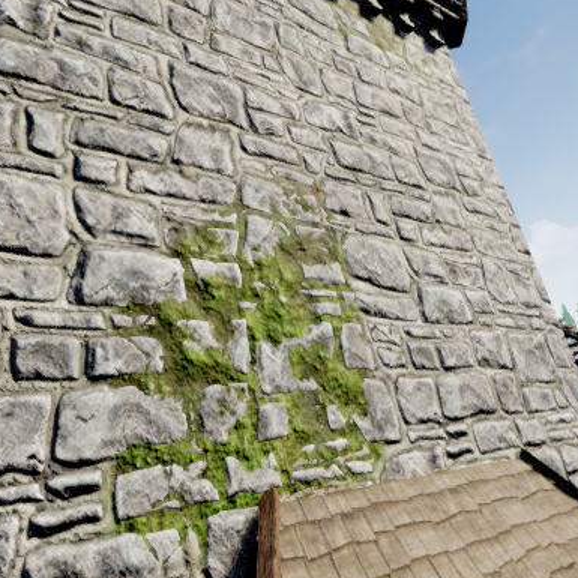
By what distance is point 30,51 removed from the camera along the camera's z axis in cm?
440

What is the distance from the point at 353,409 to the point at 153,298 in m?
2.54

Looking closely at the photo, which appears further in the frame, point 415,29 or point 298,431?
point 415,29

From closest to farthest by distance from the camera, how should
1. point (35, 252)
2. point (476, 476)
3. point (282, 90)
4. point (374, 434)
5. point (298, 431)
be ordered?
point (35, 252), point (298, 431), point (374, 434), point (476, 476), point (282, 90)

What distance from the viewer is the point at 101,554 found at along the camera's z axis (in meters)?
3.57

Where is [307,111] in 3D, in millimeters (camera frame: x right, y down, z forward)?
(259, -2646, 6943)

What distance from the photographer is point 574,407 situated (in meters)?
8.49

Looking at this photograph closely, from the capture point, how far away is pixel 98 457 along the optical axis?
3.74 meters

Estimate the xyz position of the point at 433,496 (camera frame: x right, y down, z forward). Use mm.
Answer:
(1495, 2165, 5689)

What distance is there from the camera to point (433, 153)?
881 cm

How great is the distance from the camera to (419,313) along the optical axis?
22.6 ft

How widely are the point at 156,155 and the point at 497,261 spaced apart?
6318 mm

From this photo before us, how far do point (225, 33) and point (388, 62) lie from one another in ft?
12.9

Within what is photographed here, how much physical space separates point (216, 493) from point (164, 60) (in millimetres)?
4781

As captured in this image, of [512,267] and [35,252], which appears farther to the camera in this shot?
[512,267]

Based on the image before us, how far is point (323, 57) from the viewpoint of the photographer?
776 centimetres

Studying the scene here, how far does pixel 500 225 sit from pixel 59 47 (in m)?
8.00

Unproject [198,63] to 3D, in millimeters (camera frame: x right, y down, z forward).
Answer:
(-1172, -2946, 5869)

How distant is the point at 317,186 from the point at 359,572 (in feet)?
14.0

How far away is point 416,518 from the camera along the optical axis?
5.26 metres

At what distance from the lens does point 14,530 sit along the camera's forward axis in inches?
129

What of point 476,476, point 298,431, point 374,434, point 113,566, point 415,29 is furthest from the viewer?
point 415,29

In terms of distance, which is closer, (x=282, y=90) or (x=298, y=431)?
(x=298, y=431)
